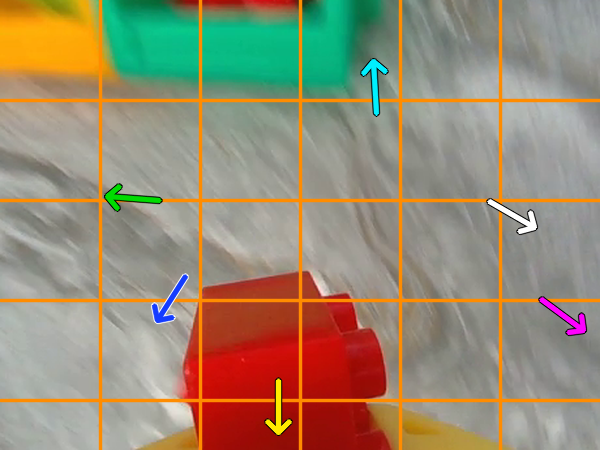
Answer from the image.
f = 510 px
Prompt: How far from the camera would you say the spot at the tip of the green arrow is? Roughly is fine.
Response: 11 inches

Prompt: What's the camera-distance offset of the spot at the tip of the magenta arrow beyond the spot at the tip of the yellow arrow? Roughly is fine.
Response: 5 inches

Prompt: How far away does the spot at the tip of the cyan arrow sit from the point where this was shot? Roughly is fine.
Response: 10 inches

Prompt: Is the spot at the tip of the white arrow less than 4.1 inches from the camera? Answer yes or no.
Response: no

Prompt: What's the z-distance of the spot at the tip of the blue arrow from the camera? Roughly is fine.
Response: 9 inches

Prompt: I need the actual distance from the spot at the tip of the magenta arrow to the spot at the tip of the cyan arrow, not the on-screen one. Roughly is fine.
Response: 6 inches

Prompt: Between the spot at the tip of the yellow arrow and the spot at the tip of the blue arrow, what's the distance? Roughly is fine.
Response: 7 inches

